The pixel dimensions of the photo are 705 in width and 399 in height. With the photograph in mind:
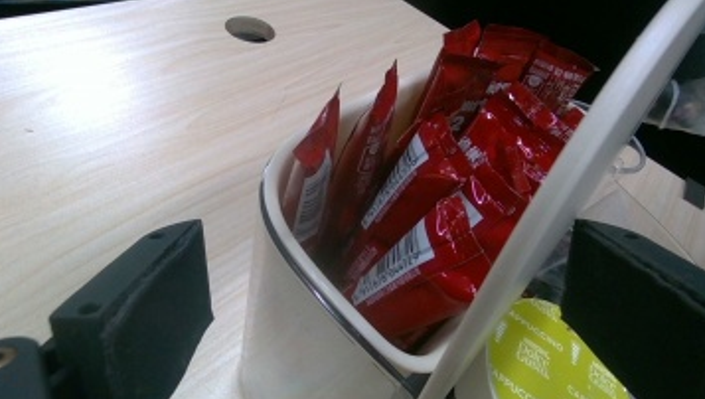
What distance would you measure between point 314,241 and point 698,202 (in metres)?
0.48

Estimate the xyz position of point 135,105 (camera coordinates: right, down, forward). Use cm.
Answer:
(-16.1, -6.9, 31.5)

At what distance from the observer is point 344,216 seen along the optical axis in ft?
0.48

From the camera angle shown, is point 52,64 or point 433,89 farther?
point 52,64

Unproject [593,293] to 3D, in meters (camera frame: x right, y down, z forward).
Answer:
(0.045, 0.017, 0.079)

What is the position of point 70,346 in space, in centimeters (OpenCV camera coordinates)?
(-4.0, 2.1, 5.9)

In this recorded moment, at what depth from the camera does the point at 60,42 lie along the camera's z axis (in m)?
0.34

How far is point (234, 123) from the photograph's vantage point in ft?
1.09

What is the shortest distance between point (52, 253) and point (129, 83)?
158mm

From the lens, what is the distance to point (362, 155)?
0.13m

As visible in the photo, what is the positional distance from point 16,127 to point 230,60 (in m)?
0.17

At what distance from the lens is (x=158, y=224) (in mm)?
254

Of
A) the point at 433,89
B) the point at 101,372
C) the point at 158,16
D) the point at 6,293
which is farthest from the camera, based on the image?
the point at 158,16

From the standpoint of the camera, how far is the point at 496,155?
13.5cm

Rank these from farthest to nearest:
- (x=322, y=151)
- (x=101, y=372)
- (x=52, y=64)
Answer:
(x=52, y=64)
(x=322, y=151)
(x=101, y=372)

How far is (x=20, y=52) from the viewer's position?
31.9cm

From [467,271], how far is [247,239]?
7.41 inches

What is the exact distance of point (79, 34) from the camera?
35.2cm

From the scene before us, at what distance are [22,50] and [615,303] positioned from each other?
1.334 ft

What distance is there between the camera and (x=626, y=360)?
73 mm

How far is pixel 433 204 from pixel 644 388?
6.5 centimetres

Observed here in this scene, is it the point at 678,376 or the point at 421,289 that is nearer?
the point at 678,376

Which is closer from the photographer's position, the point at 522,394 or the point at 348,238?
the point at 522,394
